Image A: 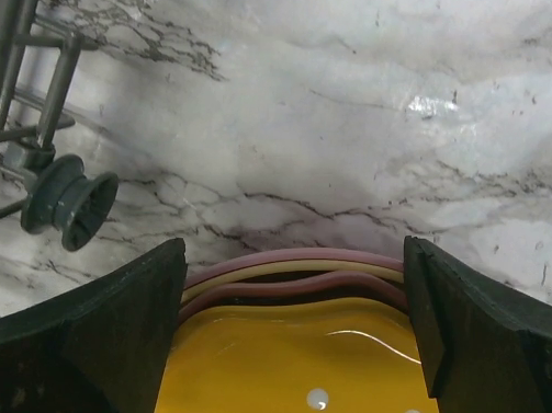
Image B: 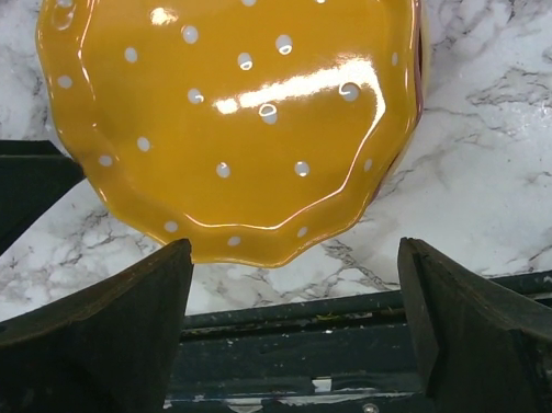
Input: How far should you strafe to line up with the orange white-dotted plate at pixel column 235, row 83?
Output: Left 32 mm
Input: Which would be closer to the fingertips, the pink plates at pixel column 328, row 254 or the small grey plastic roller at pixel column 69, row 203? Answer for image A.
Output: The pink plates
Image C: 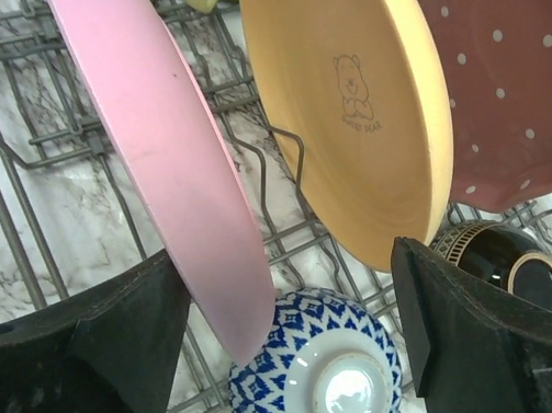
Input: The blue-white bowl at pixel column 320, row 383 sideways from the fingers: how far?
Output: Right 10 mm
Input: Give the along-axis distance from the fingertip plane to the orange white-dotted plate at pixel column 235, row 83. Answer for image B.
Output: Roughly 98 mm
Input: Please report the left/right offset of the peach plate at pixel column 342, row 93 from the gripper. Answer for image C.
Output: Right 23 mm
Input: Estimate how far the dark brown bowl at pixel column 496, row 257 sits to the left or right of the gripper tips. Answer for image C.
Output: Right 135 mm
